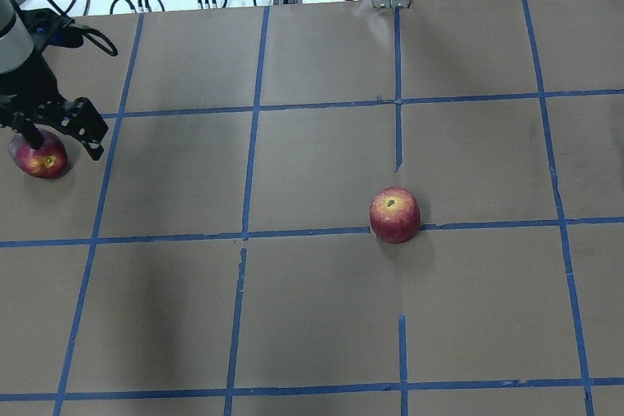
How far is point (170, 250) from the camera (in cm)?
89.6
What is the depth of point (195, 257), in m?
0.886
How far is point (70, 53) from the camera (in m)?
1.071
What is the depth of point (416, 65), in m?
1.013
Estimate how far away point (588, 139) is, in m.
0.936
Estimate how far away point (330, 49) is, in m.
1.038
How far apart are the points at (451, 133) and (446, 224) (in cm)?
16.7
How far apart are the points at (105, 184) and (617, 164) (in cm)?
82.9
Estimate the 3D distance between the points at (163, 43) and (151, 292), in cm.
49.4
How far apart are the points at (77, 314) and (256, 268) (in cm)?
27.3
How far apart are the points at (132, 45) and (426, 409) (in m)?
0.841
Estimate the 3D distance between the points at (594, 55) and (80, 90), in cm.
91.6
